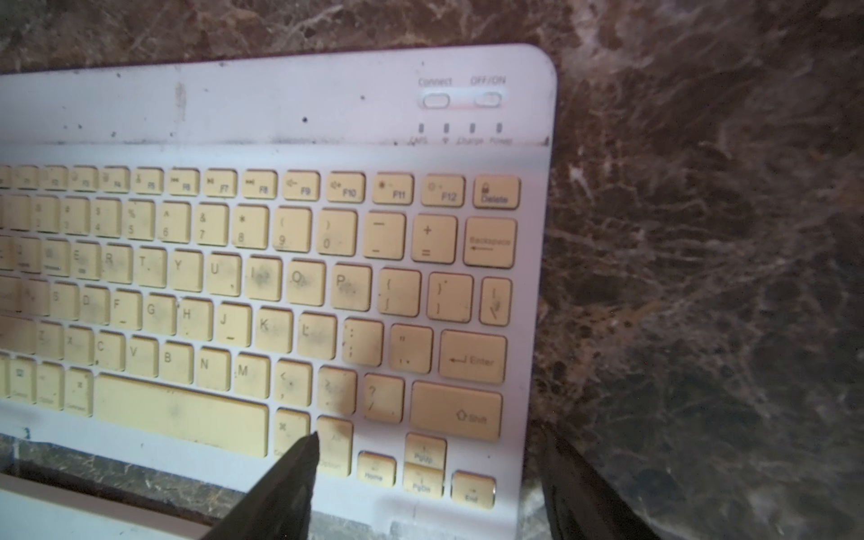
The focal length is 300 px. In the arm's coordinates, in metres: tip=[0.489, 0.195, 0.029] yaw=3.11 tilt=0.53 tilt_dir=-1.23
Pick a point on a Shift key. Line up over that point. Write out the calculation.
Shift key: pixel (448, 409)
Where the gripper would land: (432, 443)
Gap right in the image ≈ 0.006 m
Gap up in the image ≈ 0.011 m
Image right, in the arm's axes = (cos(yaw), sin(yaw)) = (cos(3.11), sin(3.11)) = (-1.000, 0.032)
Image up, in the arm's axes = (-sin(yaw), cos(yaw)) = (-0.032, -1.000)
Move = gap right × image right + gap up × image up = 0.006 × (-1.000, 0.032) + 0.011 × (-0.032, -1.000) = (-0.006, -0.011) m
Goal = tip + move = (0.489, 0.195) + (-0.006, -0.011) = (0.483, 0.184) m
Length of the move = √((-0.006)² + (-0.011)²) = 0.013 m
Lined up to begin with (within 0.02 m)? 0.013 < 0.02, so yes
